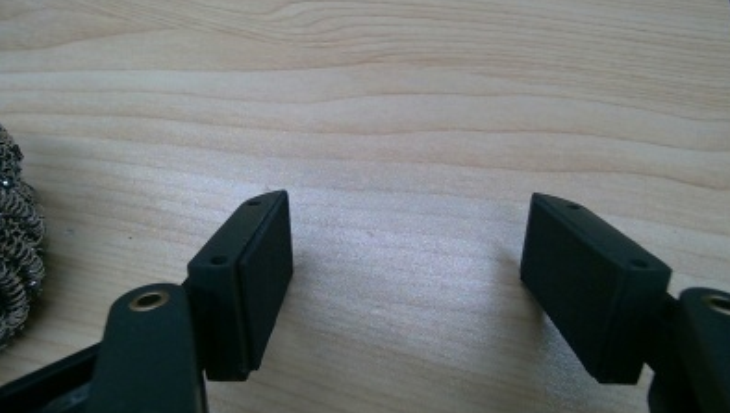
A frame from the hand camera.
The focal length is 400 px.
| Euclidean the spot at pixel <436, 80>–the steel wool ball at <8, 236> | 12.7cm |
| the spot at pixel <245, 156> depth (from camera) | 12.8cm |
| larger camera distance the spot at pixel <588, 262> or the spot at pixel <249, 97> | the spot at pixel <249, 97> |
| the spot at pixel <530, 12> camera distance | 16.0cm |
